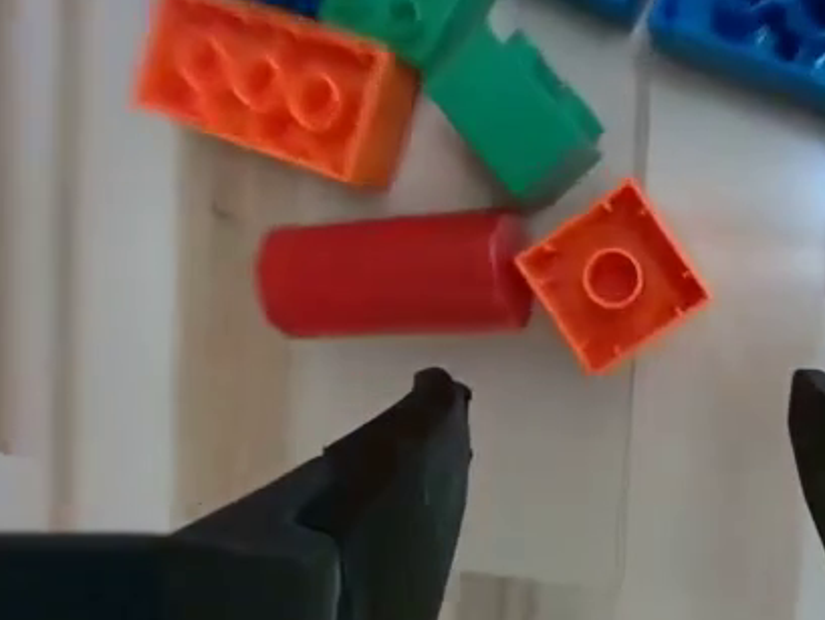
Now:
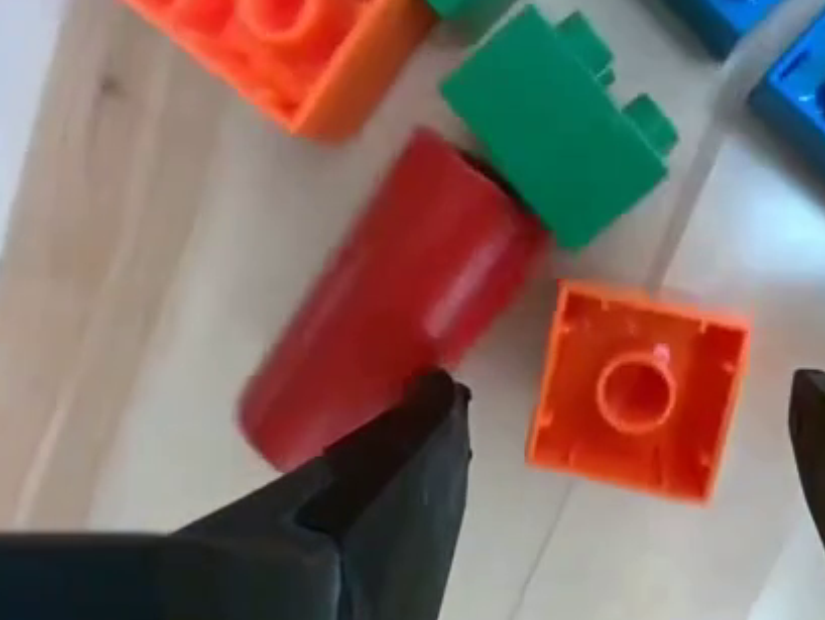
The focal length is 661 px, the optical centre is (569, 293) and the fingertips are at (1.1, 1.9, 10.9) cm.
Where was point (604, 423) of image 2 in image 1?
[612, 310]
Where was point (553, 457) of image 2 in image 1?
[605, 357]
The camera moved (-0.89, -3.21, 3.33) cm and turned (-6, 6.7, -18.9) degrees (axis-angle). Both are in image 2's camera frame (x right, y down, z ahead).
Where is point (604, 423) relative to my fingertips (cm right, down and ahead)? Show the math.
Match in image 1: (612, 310)
Lens distortion: small
With the camera's turn undone = (612, 310) rotated by (6, -6.7, 18.9) degrees = (539, 242)
Disparity in y = 242 − 423 = -181 px
Pixels from centre = 242 − 293 = -51 px
Depth = (focal length × move down − pixels from centre × move ahead) / disparity = (661 × (-3.21) − (-51) × 3.33) / (-181) = (-2121.81 − (-169.83)) / (-181) = -1951.98 / (-181) = 10.8 cm
Right of the camera = (x − centre x) × depth / focal length = (604 − 569) × 10.8 / 661 = 0.6 cm
Down from the camera = (y − centre y) × depth / focal length = (423 − 293) × 10.8 / 661 = 2.1 cm
From the fingertips = (right, down, depth) − fingertips = (0.6, 2.1, 10.8) − (1.1, 1.9, 10.9) = (-0.5, 0.2, -0.1) cm
Between the fingers? yes
